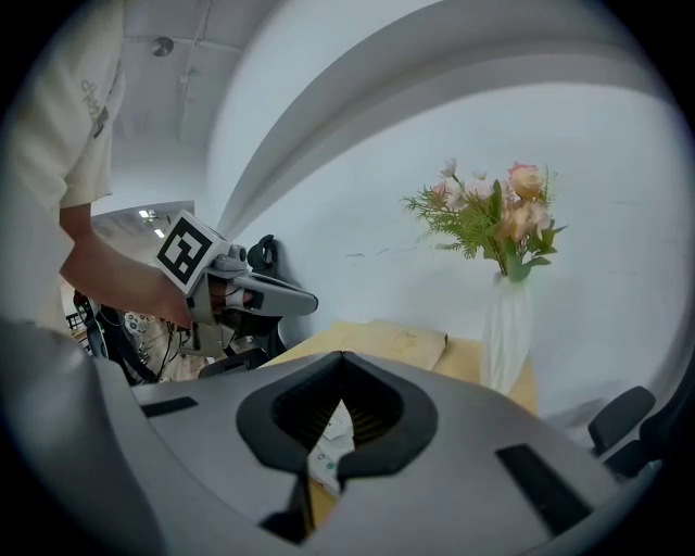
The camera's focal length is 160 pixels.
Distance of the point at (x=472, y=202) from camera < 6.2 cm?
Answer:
nope
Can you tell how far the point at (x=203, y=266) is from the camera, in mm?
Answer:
130 mm
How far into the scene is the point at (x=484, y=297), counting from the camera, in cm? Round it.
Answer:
31 cm
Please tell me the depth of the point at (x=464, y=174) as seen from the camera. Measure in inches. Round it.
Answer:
11 in
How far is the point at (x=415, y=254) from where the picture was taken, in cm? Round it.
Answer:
41 cm
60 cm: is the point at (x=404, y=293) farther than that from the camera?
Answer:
nope
